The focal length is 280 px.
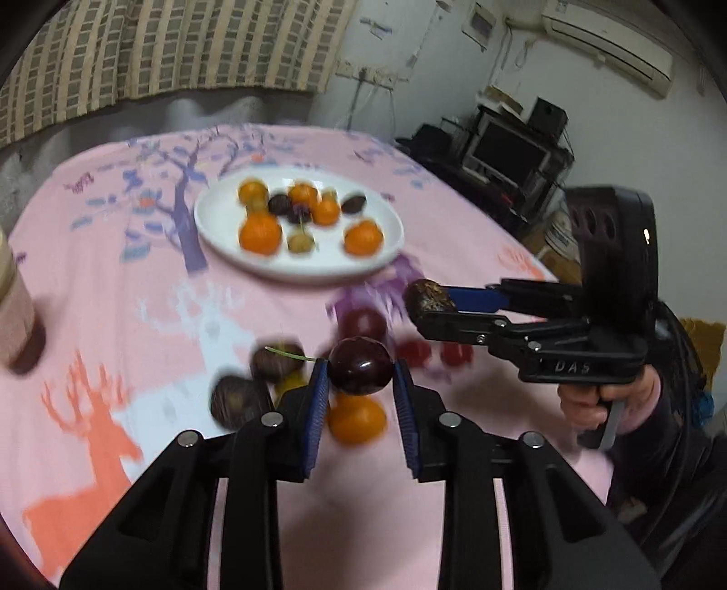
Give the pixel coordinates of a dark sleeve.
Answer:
(658, 436)

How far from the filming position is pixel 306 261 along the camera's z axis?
28.7 centimetres

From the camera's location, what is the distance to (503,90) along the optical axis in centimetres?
120.9

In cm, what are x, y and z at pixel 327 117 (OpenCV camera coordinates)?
(-14.5, -81.3, 105.6)

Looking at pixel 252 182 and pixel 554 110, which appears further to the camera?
pixel 554 110

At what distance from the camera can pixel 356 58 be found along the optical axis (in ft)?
2.908

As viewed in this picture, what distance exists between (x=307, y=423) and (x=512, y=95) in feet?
6.395

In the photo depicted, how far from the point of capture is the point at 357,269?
25.6 cm

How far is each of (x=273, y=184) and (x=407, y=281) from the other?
241 millimetres

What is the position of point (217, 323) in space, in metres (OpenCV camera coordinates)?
(-0.118, 0.020, 0.211)

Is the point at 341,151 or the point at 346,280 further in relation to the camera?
the point at 341,151

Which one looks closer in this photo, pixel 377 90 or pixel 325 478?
pixel 325 478

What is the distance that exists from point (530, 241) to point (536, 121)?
66.5 centimetres

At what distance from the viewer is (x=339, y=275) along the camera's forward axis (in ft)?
0.850

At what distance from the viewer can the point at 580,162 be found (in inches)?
41.19

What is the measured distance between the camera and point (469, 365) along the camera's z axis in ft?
0.846

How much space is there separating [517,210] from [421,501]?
1.162 meters

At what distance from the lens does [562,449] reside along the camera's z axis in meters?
0.200
